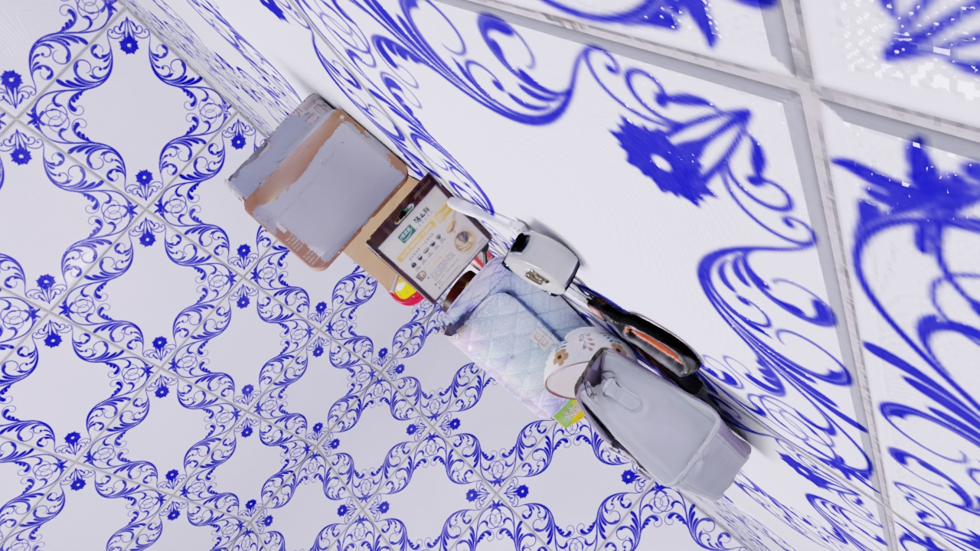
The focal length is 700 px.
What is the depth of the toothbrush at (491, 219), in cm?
74.6
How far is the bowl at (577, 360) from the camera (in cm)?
83.4
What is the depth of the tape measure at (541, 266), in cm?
64.8
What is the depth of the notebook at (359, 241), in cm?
99.6
